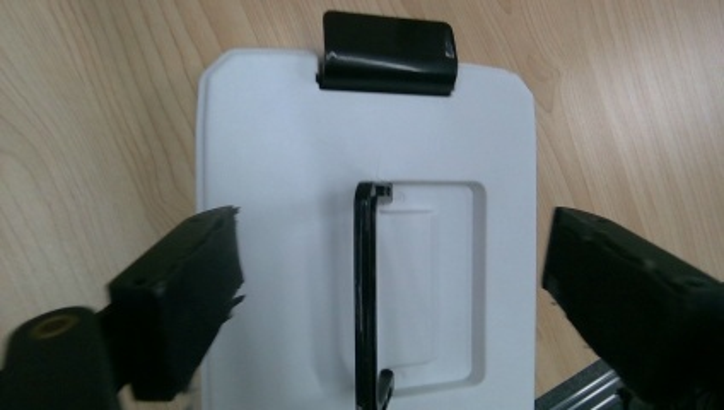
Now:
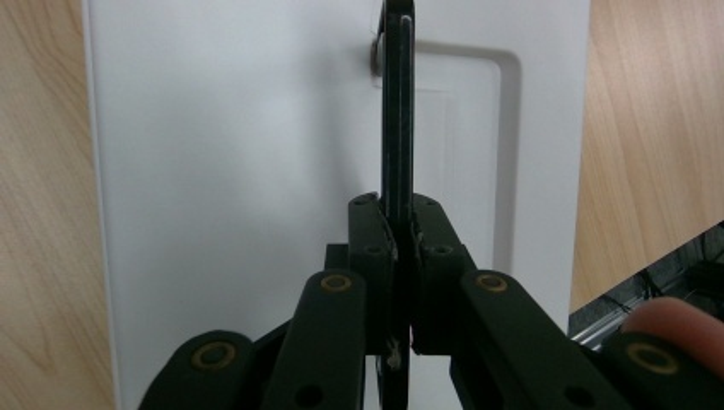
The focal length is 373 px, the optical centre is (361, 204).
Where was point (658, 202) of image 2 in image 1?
hidden
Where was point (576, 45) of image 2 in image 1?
[533, 171]
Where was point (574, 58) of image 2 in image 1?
[532, 182]
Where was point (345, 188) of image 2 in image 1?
hidden
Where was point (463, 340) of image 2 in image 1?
on the gripper
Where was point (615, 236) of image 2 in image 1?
hidden
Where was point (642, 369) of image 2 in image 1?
on the gripper
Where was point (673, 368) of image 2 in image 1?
on the gripper
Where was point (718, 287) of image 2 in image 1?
out of view
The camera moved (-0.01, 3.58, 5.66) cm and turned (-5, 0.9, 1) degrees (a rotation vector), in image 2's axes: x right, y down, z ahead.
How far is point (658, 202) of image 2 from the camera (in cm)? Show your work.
In image 1: hidden, so can't triangulate
Depth ≈ 21.1 cm
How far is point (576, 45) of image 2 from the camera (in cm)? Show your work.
In image 1: (533, 171)
Lens distortion: small
Corrected for the turn = (533, 171) rotated by (5, -0.9, -1) degrees = (527, 135)
Disparity in y = 135 - 45 = 90 px
Pixels from centre = 135 - 204 = -69 px
Depth = (focal length * move down - pixels from centre * move ahead) / disparity = (373 * 3.58 - (-69) * 5.66) / 90 = (1335.34 - (-390.54)) / 90 = 1725.88 / 90 = 19.2 cm
